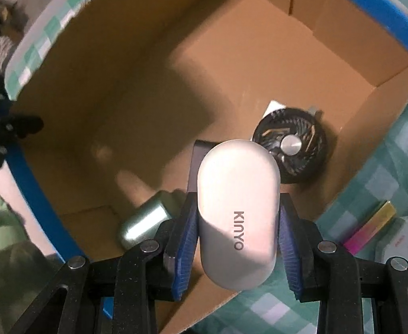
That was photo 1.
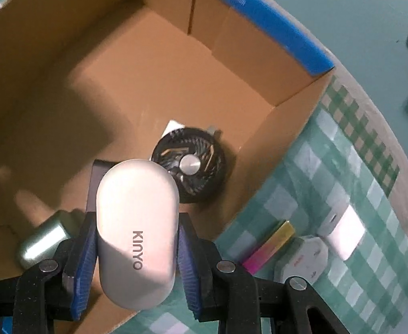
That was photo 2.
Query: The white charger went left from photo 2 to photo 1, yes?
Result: No
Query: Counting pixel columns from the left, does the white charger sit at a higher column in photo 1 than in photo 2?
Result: Yes
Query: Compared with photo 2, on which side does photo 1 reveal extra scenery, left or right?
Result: Left
